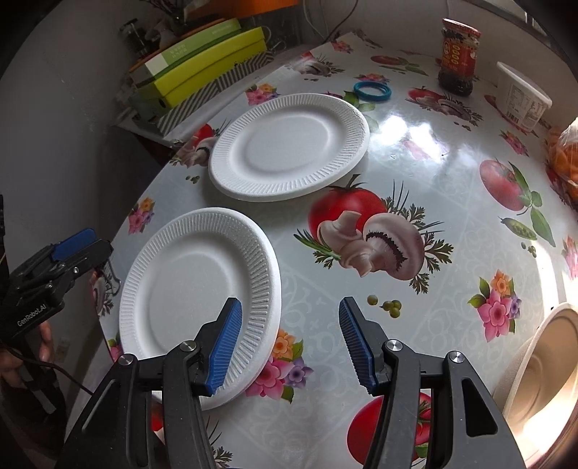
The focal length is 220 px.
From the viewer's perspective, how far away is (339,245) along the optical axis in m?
0.165

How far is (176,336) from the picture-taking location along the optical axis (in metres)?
0.156

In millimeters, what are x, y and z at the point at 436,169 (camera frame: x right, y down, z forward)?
(143, -73, 171)

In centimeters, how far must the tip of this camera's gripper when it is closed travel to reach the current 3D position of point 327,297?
3.4

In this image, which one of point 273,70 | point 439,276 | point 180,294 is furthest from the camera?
point 273,70

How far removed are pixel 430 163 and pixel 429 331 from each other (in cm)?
15.5

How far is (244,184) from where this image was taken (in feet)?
0.655

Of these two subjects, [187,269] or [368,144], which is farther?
[368,144]

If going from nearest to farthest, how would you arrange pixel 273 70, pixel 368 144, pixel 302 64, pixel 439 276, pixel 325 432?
pixel 325 432, pixel 439 276, pixel 368 144, pixel 302 64, pixel 273 70

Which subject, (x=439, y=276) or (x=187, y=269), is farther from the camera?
(x=187, y=269)

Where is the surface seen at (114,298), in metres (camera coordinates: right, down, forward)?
(-0.211, 0.065, 0.202)

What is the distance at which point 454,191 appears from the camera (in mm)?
158

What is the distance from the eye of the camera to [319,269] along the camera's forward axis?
6.33 inches

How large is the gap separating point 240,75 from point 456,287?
1.709 feet

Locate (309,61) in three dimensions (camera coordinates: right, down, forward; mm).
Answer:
(39, -341, 307)

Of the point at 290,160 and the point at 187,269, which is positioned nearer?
the point at 187,269

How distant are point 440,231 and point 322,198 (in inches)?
4.09

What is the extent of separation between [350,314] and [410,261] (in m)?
0.078

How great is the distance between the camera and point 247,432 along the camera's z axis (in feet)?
0.386

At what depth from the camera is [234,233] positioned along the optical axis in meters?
0.170

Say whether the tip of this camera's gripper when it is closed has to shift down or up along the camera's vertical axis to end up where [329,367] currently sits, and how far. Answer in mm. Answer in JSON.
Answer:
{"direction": "down", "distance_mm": 44}

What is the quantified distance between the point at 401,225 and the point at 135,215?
1.025 ft

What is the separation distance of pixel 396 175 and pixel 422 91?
0.205 meters

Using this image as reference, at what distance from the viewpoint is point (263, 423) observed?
0.119 m

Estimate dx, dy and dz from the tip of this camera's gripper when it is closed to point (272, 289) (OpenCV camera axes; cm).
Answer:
(-1.1, -0.8, 1.0)

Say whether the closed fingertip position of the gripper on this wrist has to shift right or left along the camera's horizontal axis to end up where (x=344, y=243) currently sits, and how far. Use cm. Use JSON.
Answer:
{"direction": "right", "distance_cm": 4.1}

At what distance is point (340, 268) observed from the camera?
0.515 ft
